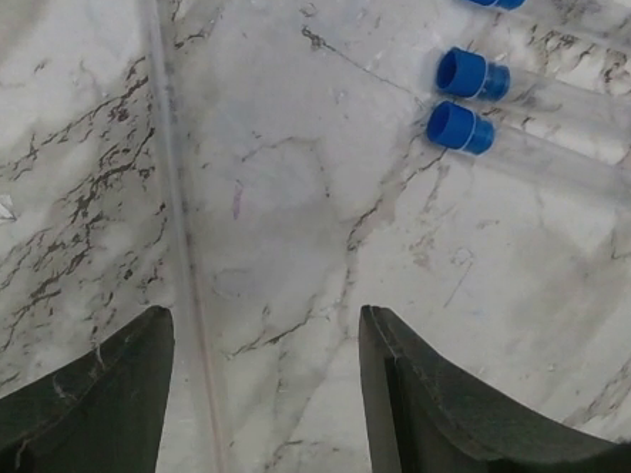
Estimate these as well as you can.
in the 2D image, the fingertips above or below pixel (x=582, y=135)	Below.
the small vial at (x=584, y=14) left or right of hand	Right.
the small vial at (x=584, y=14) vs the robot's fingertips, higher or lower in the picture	Higher.
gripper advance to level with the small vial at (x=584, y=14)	0.094 metres.
